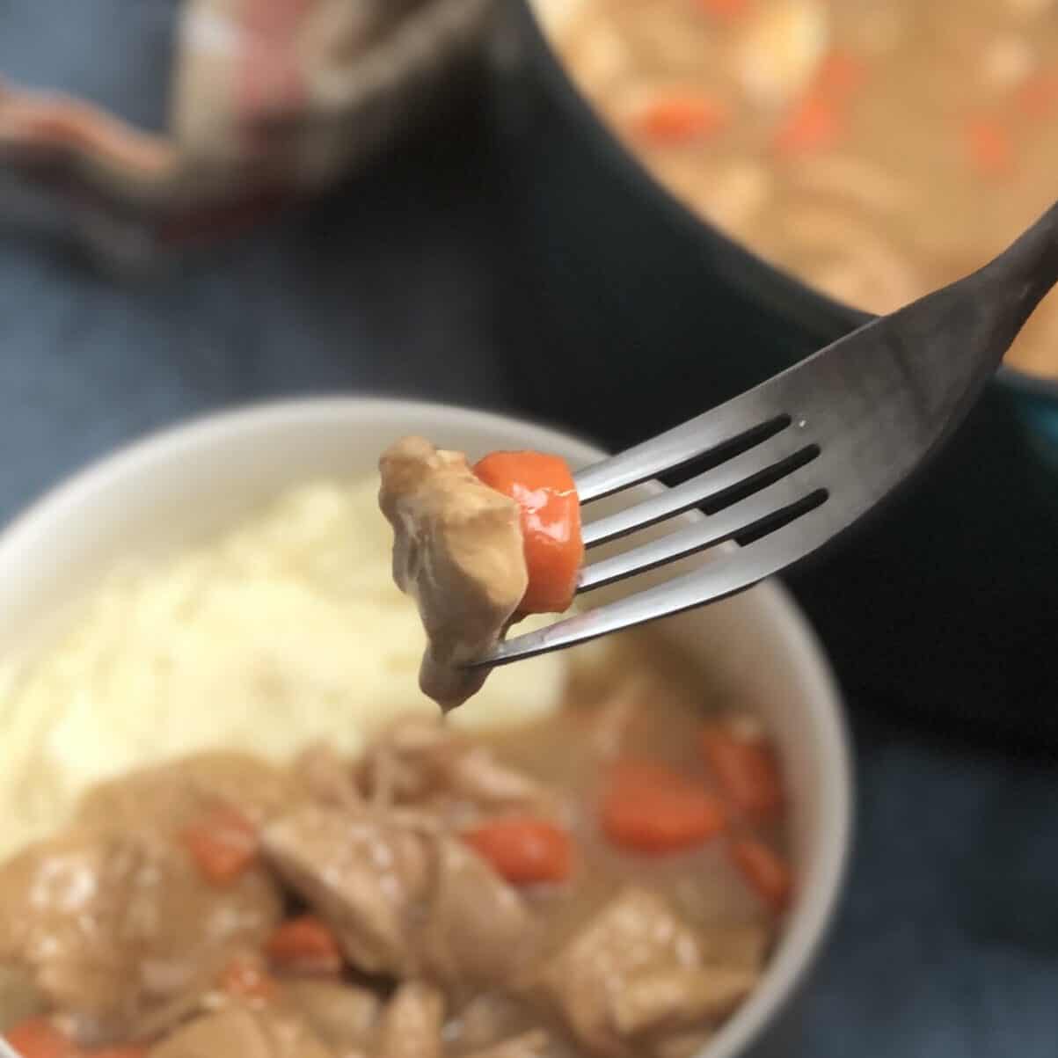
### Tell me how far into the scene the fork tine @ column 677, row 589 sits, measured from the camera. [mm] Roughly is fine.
about 305 mm

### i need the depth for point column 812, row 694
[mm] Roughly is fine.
about 373 mm

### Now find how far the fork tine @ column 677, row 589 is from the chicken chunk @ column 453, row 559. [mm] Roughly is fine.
about 33 mm

